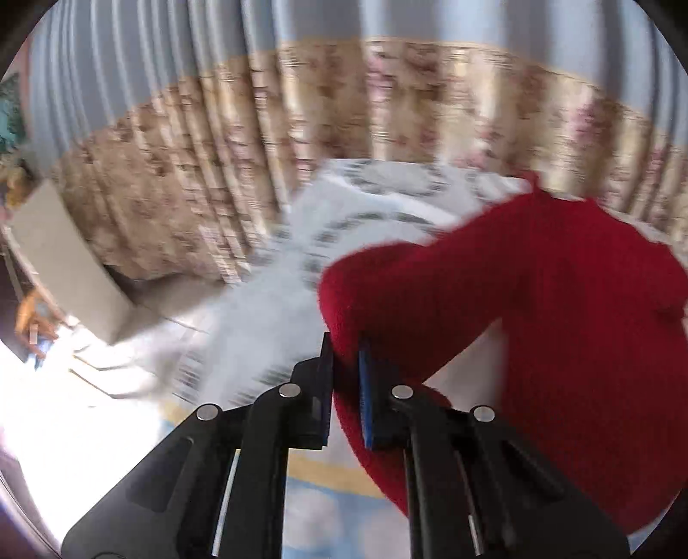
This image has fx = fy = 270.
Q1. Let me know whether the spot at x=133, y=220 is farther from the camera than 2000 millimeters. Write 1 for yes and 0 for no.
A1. 0

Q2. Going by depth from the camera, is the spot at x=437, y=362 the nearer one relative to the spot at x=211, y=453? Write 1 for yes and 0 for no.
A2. 0

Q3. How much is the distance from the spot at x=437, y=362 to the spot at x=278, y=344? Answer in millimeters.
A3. Around 133 millimeters.

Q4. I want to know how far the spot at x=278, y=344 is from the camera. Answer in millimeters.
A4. Around 216 millimeters.

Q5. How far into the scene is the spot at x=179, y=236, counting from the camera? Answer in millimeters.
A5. Around 1038 millimeters.

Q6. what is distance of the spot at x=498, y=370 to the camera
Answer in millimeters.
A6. Around 157 millimeters.

